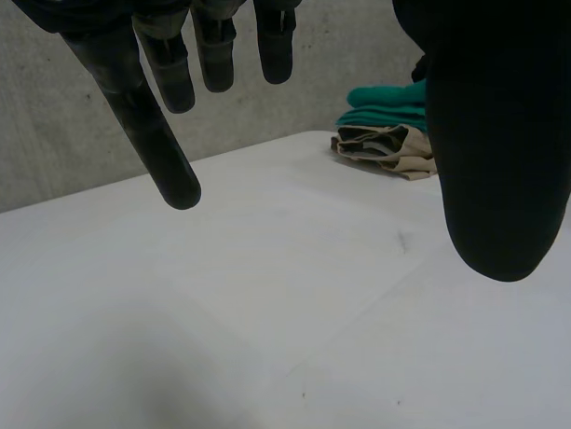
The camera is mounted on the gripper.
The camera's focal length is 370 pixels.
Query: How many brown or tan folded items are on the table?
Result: There is one tan folded item on the table.
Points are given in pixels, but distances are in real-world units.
Query: How far is pixel (498, 311) away from pixel (274, 386)?
Result: 7.7 in
Query: What's the camera's distance to pixel (498, 311)?
Result: 11.7 in
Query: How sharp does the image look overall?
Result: Somewhat soft and grainy.
Query: depth of pixel (350, 232)
Result: 17.2 in
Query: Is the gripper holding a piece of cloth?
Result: No, the gripper isn't holding any cloth.
Query: What's the camera depth reading for the spot at (393, 97)?
Result: 23.4 in
